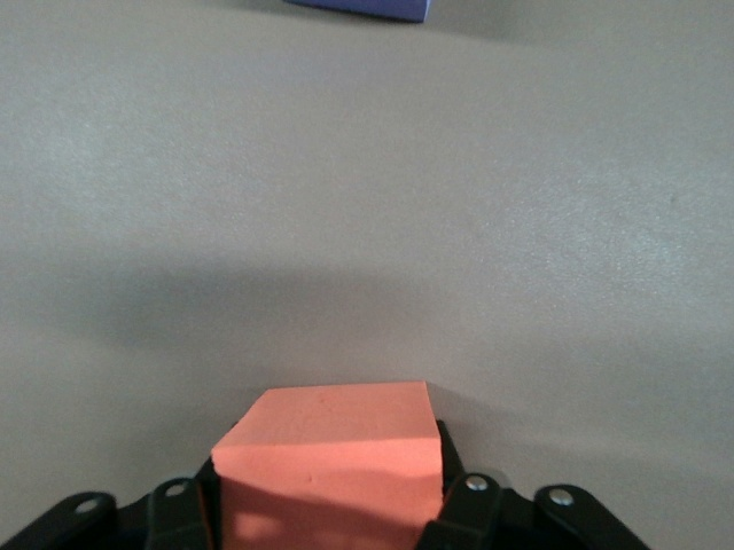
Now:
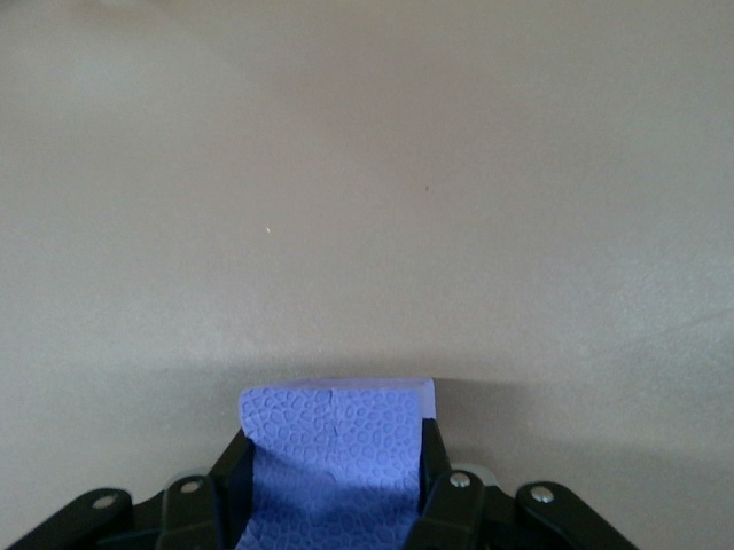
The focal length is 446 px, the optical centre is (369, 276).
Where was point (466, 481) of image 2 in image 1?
on the gripper
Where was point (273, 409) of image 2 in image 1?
moved
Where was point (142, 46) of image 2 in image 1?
out of view
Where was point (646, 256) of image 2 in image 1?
out of view
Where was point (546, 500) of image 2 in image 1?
on the gripper
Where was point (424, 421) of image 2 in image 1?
on the gripper
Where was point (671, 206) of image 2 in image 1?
out of view
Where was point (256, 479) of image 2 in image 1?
on the gripper
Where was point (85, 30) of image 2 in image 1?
out of view
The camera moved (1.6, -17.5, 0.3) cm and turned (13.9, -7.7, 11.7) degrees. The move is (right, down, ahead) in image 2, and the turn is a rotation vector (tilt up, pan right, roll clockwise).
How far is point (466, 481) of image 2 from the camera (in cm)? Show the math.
Same point in image 1: it moves with the camera, so can't triangulate
Depth: about 11.3 cm
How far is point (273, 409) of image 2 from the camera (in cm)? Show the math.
Same point in image 1: it moved, so can't triangulate
Depth: about 13.8 cm
